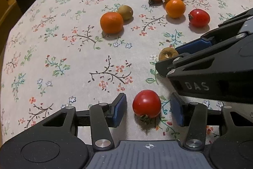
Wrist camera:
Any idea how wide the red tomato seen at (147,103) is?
1.1 inches
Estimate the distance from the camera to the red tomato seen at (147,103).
5.5 inches
